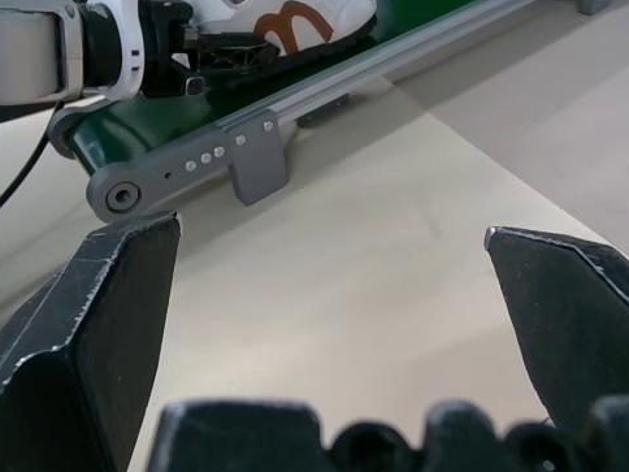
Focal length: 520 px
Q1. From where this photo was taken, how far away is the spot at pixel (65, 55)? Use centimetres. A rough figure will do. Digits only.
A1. 27

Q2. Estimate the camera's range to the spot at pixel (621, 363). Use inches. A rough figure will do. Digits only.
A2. 3

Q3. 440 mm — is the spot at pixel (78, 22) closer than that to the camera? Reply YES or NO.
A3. YES.

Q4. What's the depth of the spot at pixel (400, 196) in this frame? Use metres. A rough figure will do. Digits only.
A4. 0.37

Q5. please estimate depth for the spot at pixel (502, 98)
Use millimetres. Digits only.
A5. 448

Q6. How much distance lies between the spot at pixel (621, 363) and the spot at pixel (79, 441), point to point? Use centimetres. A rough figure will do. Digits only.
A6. 7

